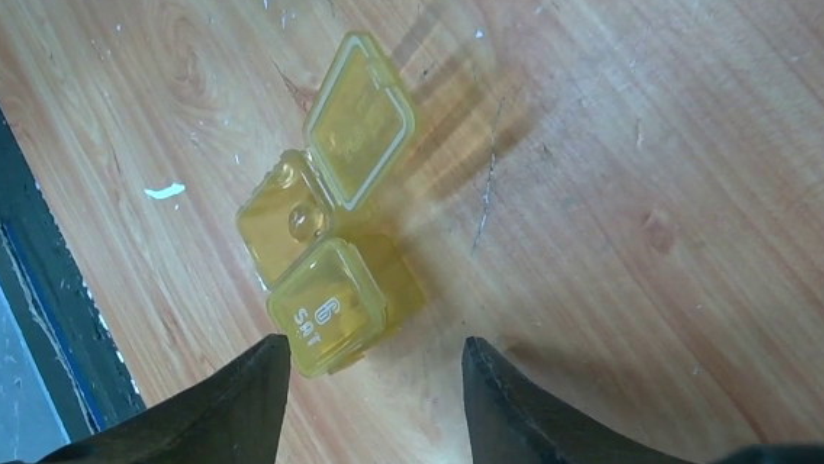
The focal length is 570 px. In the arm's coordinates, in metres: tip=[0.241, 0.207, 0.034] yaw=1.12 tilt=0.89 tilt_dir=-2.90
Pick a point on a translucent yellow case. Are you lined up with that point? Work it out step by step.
Translucent yellow case: pixel (337, 302)
Where the gripper would land if lowered vertically: (404, 339)
Gap right in the picture ≈ -0.011 m
Gap up in the picture ≈ 0.012 m
Picture right, in the arm's axes = (cos(yaw), sin(yaw)) = (cos(1.12), sin(1.12)) = (0.436, 0.900)
Picture up, in the arm's axes = (-sin(yaw), cos(yaw)) = (-0.900, 0.436)
Move = gap right × picture right + gap up × picture up = -0.011 × (0.436, 0.900) + 0.012 × (-0.900, 0.436) = (-0.016, -0.005) m
Target = tip + move = (0.241, 0.207) + (-0.016, -0.005) = (0.225, 0.202) m
Length of the move = √((-0.016)² + (-0.005)²) = 0.017 m
Lined up (within 0.02 m)? 0.017 < 0.02, so yes
